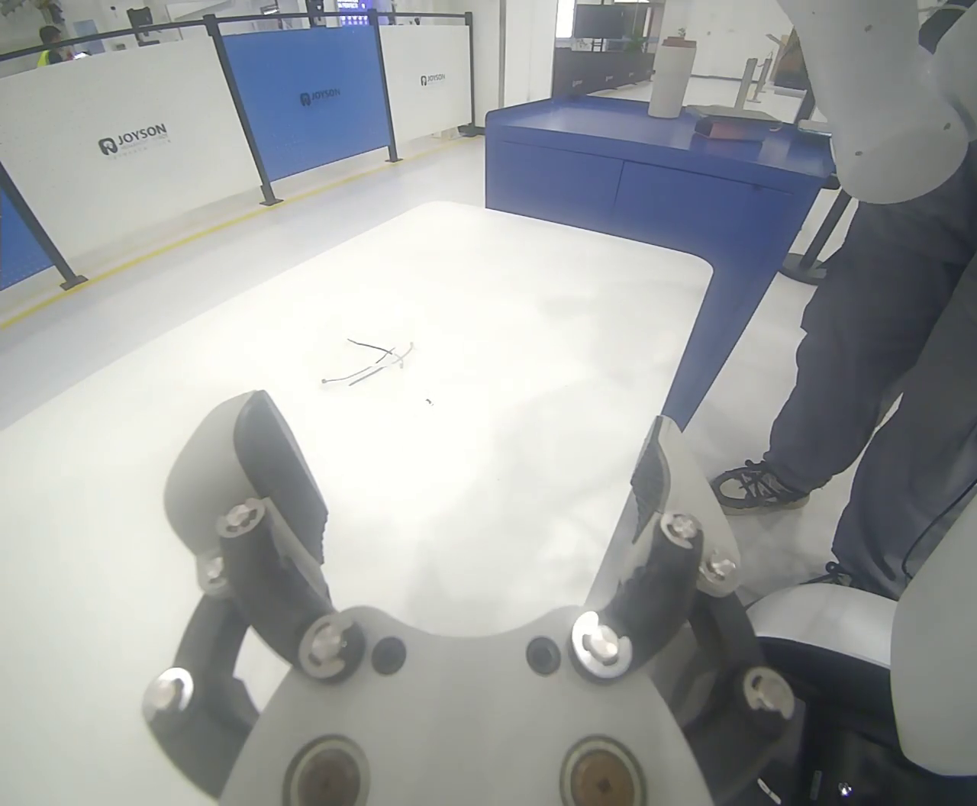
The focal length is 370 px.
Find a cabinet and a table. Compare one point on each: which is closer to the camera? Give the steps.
Cabinet: pixel (647, 159), depth ≈ 62.8 cm
Table: pixel (534, 304), depth ≈ 52.0 cm
Comparison: 52.0 < 62.8
Closer to the camera: table
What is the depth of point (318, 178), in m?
3.173
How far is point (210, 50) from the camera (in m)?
2.096
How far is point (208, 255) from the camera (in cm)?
224.9
